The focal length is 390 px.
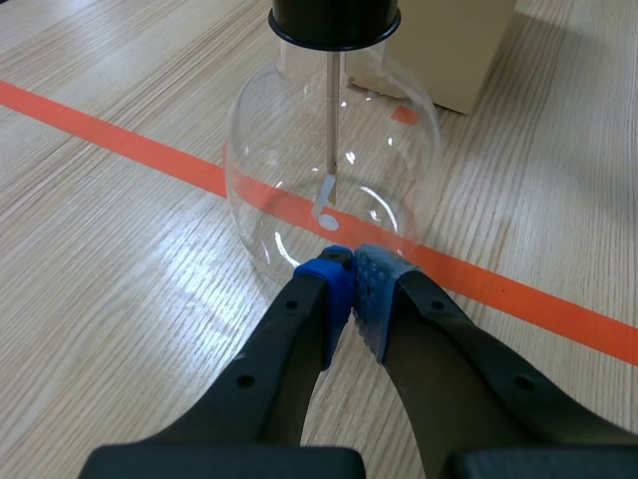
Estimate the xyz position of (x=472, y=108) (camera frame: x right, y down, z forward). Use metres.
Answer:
(0.101, -0.094, 0.262)

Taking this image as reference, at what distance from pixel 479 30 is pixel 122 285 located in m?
0.242

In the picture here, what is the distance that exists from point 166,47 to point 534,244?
30.3 centimetres

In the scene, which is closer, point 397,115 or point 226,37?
point 397,115

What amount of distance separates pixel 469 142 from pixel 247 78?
165 mm

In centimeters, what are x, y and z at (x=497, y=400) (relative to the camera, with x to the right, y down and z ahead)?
(2.9, 2.5, 6.3)

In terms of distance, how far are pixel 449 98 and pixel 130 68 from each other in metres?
0.236

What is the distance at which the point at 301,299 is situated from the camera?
0.094 metres

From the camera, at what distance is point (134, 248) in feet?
0.672

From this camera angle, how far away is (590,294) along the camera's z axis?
19.3 centimetres

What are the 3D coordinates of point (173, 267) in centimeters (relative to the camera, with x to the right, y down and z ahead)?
(-7.5, 1.1, 19.9)

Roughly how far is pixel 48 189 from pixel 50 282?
0.066 m

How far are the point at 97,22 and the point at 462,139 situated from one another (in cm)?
31.6

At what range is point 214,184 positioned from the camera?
23.1cm

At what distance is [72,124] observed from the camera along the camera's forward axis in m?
0.258

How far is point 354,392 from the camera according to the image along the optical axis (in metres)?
0.166

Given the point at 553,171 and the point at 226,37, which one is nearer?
the point at 553,171

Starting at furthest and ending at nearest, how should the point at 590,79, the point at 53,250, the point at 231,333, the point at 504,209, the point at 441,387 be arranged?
the point at 590,79
the point at 504,209
the point at 53,250
the point at 231,333
the point at 441,387

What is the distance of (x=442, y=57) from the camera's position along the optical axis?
9.77 inches

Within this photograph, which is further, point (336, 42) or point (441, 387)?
point (336, 42)

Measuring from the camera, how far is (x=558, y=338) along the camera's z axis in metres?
0.180

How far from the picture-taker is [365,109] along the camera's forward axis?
0.429ft

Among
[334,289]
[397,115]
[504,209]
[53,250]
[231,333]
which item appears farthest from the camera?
[504,209]
